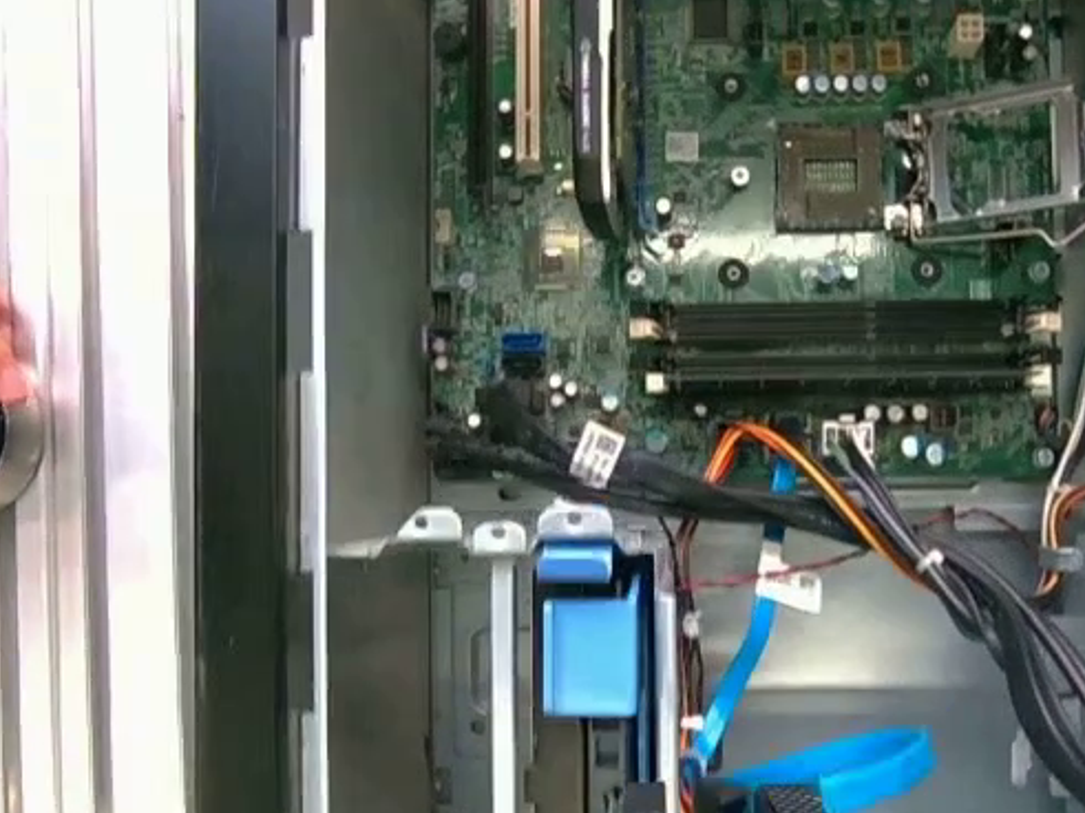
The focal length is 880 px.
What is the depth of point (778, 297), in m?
0.34
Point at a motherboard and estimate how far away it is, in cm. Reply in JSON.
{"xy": [694, 206], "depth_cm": 34.4}
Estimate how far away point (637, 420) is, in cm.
34.1
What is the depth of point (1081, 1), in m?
0.33
